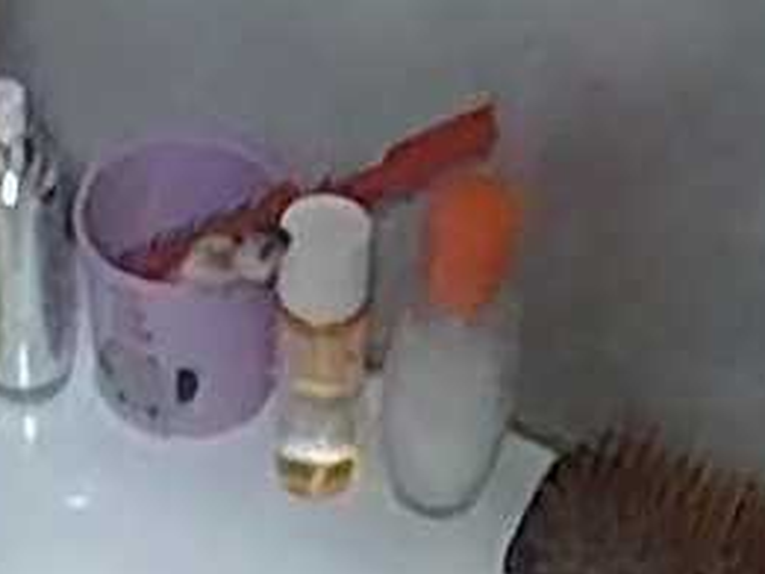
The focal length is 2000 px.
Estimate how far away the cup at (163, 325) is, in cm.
82.5
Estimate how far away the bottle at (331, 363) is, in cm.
78.2
